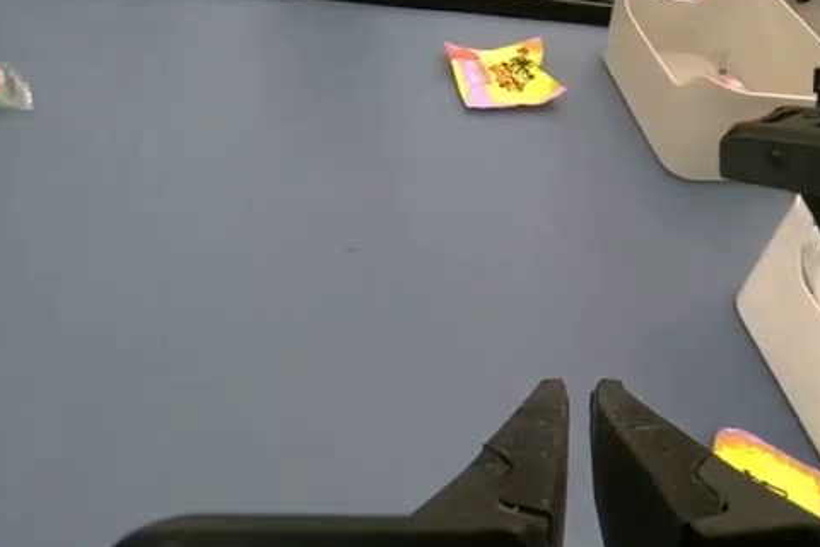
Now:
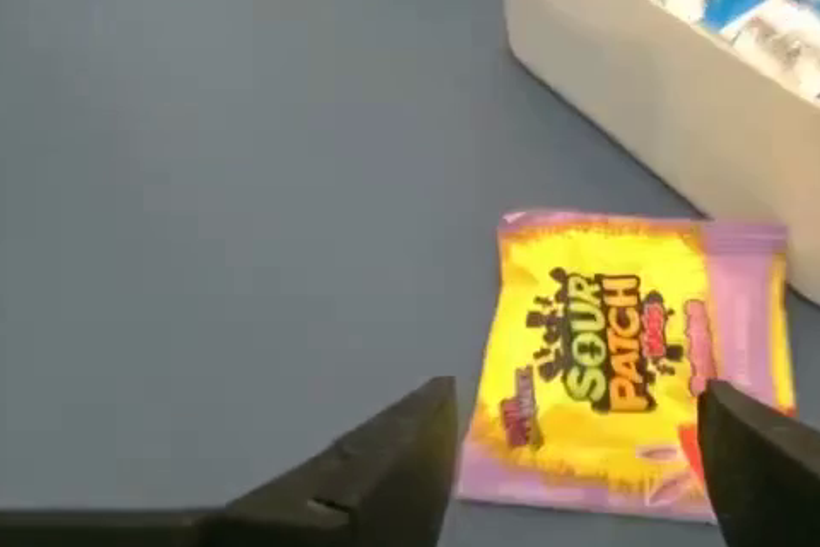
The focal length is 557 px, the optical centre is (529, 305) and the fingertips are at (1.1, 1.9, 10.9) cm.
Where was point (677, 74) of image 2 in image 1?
out of view
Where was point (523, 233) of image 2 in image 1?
[730, 441]
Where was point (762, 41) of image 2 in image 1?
out of view
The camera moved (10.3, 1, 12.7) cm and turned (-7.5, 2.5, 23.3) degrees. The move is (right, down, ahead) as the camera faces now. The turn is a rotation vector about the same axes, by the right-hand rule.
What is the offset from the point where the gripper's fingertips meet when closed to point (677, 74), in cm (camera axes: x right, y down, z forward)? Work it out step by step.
Same point in image 1: out of view, so can't triangulate
Depth by eye ≈ 14.7 cm
Right of the camera = (x - centre x) × depth / focal length = (677 - 529) × 14.7 / 557 = 3.9 cm
Down from the camera = (y - centre y) × depth / focal length = (74 - 305) × 14.7 / 557 = -6.1 cm
From the fingertips = (right, down, depth) - fingertips = (3.9, -6.1, 14.7) - (1.1, 1.9, 10.9) = (2.8, -8.0, 3.8) cm
Is that point where the fingertips would close? no
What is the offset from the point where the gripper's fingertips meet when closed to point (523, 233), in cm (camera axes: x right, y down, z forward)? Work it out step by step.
Same point in image 1: (730, 441)
Lens distortion: small
Without the rotation = (730, 441) rotated by (7.5, -2.5, -23.3) degrees = (723, 284)
Disparity in x = 723 - 523 = 200 px
Pixels from centre = 723 - 529 = 194 px
Depth = (focal length × move right - pixels from centre × move ahead) / disparity = (557 × 10.3 - 194 × 12.7) / 200 = (5737.1 - 2463.8) / 200 = 3273.3 / 200 = 16.4 cm
Right of the camera = (x - centre x) × depth / focal length = (523 - 529) × 16.4 / 557 = -0.2 cm
Down from the camera = (y - centre y) × depth / focal length = (233 - 305) × 16.4 / 557 = -2.1 cm
From the fingertips = (right, down, depth) - fingertips = (-0.2, -2.1, 16.4) - (1.1, 1.9, 10.9) = (-1.3, -4.0, 5.5) cm
Is that point where the fingertips would close? no
